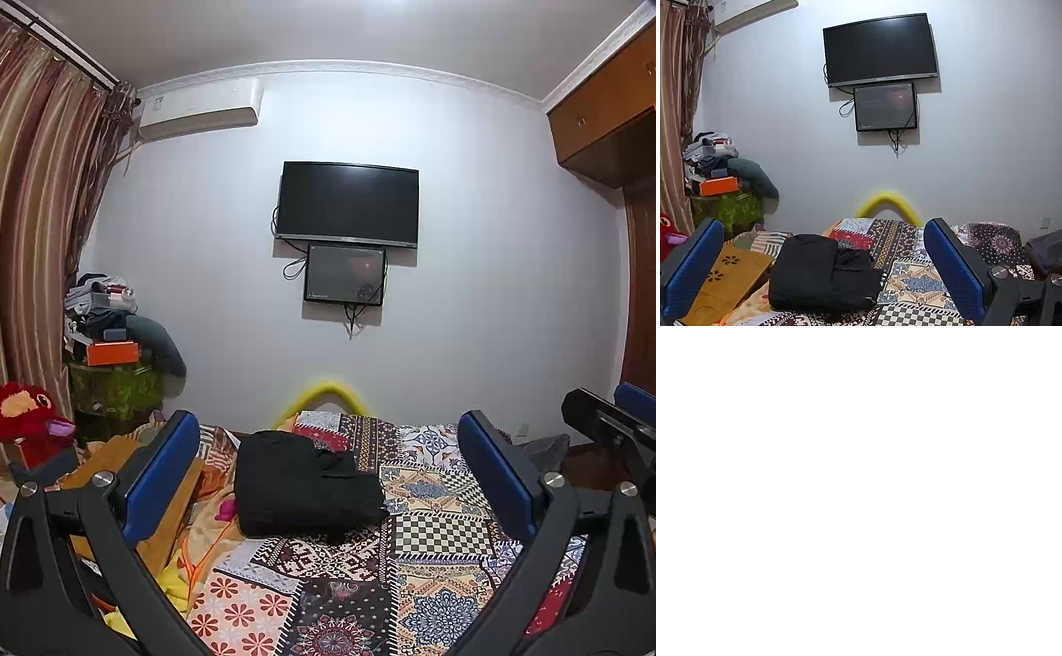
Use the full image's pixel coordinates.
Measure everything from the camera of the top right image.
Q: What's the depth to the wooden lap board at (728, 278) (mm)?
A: 725 mm
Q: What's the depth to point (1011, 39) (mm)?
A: 1231 mm
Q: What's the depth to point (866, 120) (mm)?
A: 1496 mm
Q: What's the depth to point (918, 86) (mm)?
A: 1452 mm
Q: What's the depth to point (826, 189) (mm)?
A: 1721 mm
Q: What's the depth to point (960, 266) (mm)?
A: 84 mm
